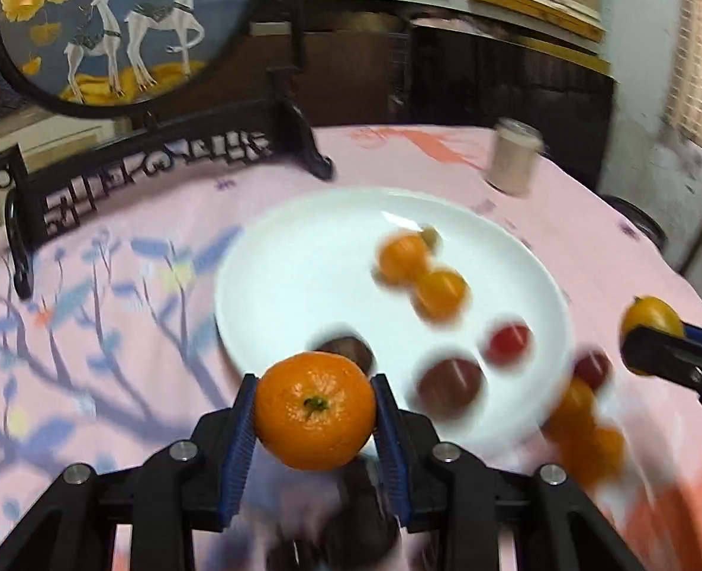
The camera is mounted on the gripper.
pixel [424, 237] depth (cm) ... 30.4
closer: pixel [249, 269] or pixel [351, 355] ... pixel [351, 355]
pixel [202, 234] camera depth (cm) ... 32.6
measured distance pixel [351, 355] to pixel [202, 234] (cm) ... 20.8
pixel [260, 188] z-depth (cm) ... 40.1
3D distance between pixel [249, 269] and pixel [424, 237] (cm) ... 14.7
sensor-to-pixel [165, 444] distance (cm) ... 17.5
